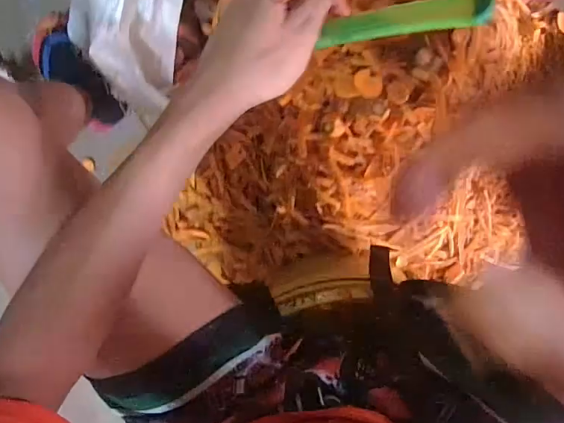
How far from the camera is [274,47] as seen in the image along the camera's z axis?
284 mm

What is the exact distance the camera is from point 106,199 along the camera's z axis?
0.271m

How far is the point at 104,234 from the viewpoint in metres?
0.264

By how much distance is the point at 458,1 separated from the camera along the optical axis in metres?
0.269

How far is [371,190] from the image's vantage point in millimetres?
599

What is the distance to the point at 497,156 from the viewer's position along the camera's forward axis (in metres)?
0.106

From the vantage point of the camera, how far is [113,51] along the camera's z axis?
48.7 centimetres

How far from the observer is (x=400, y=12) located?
284 mm
